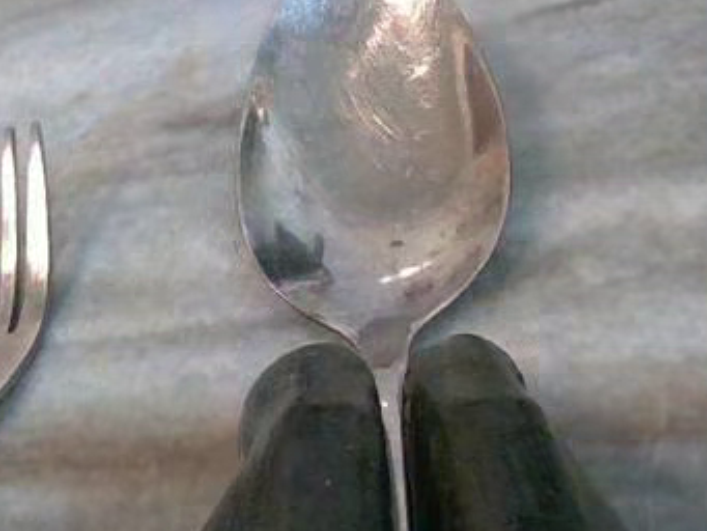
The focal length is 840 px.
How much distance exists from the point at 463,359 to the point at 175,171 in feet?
0.28

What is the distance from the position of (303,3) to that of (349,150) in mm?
28

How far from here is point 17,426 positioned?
0.438ft

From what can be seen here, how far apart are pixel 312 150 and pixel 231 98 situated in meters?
0.04

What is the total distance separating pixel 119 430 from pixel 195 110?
2.98 inches

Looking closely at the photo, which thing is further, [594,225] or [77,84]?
[77,84]

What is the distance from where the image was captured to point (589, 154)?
5.23 inches

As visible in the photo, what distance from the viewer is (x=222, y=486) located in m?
0.11

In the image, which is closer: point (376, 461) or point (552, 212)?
point (376, 461)

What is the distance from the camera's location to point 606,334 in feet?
0.37

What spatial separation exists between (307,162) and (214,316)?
2.9 centimetres

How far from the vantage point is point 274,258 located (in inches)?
5.30

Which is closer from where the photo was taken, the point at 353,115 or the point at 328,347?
the point at 328,347

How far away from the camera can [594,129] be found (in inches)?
5.36

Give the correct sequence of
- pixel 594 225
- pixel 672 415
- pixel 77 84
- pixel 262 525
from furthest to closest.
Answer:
pixel 77 84 → pixel 594 225 → pixel 672 415 → pixel 262 525

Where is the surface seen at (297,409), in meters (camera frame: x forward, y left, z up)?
(0.083, 0.006, -0.014)

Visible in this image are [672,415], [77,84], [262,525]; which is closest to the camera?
[262,525]

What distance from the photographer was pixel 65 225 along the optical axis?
0.17 m

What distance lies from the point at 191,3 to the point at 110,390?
4.39 inches

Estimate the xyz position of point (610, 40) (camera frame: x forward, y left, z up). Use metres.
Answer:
(0.149, -0.044, 0.038)

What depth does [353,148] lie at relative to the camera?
0.13m

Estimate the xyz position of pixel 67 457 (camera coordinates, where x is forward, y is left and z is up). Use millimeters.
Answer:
(126, 44, -30)

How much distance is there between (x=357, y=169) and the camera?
133 millimetres
